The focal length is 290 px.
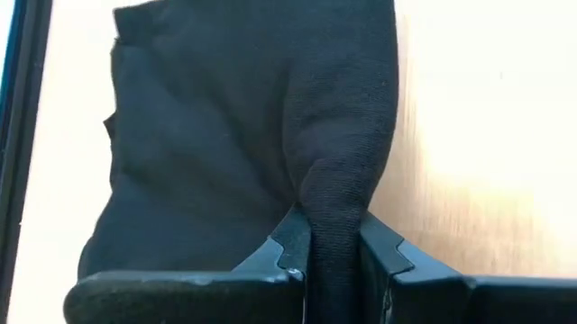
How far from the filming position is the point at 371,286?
6.7 centimetres

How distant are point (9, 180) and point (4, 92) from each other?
9.5 cm

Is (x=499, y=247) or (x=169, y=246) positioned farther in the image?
(x=169, y=246)

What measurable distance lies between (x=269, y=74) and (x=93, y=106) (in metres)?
0.197

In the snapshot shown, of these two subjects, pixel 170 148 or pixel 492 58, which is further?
pixel 170 148

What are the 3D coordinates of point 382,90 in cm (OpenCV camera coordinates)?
(3.2, -2.6, 10.2)

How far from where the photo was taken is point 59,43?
0.302 m

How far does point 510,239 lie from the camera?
0.105m

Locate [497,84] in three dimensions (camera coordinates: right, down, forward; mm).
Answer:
(80, -32, 113)

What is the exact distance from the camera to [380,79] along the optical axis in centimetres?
10.3

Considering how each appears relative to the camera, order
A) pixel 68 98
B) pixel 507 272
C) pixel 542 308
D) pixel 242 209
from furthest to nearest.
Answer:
1. pixel 68 98
2. pixel 242 209
3. pixel 507 272
4. pixel 542 308

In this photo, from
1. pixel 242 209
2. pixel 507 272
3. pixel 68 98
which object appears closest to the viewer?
pixel 507 272

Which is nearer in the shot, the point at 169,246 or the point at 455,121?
the point at 455,121

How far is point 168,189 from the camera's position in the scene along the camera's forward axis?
17.7 cm

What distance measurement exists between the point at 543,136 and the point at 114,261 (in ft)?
0.740

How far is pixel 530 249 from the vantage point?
0.103 meters

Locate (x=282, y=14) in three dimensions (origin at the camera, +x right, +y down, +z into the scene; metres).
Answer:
(-0.004, -0.071, 0.136)

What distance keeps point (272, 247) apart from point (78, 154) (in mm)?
266

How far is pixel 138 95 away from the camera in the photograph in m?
0.198

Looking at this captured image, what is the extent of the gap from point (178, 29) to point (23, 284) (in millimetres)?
290

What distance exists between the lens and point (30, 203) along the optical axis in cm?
29.3

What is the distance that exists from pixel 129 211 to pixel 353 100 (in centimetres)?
15.8

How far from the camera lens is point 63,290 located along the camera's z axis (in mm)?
245
